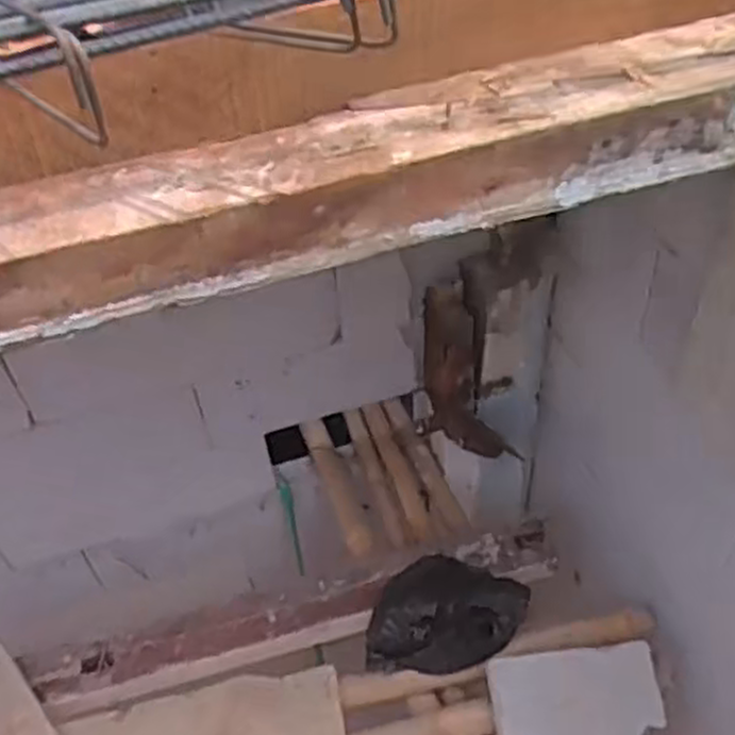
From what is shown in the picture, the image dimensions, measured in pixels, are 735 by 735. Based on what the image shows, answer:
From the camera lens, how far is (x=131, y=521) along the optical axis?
178.0cm

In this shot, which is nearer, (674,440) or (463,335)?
(674,440)

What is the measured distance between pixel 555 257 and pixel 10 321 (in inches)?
41.22

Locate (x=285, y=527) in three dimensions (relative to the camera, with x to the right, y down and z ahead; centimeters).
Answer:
(-18.6, 36.0, 187.0)

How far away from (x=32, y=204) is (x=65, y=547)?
129.9 cm

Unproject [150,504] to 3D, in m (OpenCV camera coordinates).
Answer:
(-0.469, 0.296, 1.777)

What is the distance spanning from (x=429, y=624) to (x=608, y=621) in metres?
0.335

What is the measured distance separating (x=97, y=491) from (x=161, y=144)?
120.0 centimetres

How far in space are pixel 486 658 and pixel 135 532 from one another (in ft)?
2.654

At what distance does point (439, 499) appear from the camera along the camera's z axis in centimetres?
185.9

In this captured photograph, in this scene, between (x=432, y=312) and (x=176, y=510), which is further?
(x=176, y=510)

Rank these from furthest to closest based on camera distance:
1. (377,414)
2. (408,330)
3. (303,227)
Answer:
(377,414)
(408,330)
(303,227)

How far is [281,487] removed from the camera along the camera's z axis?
185.0cm

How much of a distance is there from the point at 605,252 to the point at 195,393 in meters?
0.837

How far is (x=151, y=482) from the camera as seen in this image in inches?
69.01

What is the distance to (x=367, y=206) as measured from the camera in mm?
637

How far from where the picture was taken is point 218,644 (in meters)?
1.510

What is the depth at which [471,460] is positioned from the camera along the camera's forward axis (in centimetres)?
185.6

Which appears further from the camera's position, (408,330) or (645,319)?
(408,330)

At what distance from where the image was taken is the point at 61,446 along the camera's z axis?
1.610m

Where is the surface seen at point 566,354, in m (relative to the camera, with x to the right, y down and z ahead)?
(0.373, -0.024, 1.556)

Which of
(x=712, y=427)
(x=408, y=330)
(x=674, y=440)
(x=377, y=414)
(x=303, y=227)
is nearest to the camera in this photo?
(x=303, y=227)

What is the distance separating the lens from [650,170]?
0.698 m
